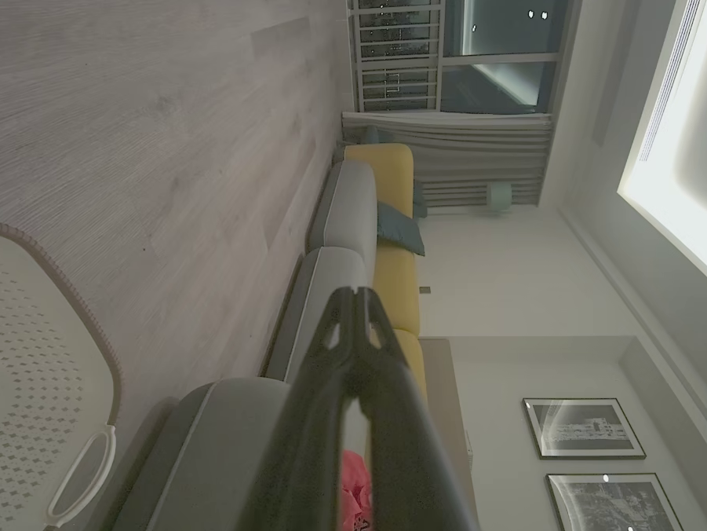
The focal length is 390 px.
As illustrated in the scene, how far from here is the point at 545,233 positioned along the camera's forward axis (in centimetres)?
395.2

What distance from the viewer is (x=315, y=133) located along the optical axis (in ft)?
8.348

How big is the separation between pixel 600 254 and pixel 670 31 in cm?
193.1

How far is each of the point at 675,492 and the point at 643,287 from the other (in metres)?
1.659

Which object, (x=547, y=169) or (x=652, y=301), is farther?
(x=547, y=169)

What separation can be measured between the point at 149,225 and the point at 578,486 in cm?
275.2

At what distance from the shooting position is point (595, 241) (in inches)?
149.62

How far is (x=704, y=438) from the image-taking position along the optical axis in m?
2.168

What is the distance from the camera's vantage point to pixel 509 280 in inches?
131.21

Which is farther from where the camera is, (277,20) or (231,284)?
(277,20)

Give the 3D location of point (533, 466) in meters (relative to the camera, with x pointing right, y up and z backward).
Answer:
(1.138, -1.281, -2.400)

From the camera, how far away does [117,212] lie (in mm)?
710

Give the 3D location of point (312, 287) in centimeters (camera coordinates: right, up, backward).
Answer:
(-19.3, -10.1, -178.2)

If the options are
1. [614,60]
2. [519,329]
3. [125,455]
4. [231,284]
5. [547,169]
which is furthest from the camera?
[547,169]

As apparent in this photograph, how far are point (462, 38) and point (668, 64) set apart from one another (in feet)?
6.342

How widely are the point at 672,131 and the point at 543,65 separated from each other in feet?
5.348

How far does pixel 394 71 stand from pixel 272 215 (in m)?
3.055

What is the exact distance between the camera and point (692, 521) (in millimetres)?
2046

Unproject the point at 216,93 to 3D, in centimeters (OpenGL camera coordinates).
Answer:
(-40.8, 51.1, -111.1)

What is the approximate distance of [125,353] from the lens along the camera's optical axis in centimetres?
73.1

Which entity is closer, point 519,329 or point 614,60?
point 519,329

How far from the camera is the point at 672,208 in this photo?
3.091 m

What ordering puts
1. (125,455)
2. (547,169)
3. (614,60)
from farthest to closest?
(547,169) > (614,60) > (125,455)
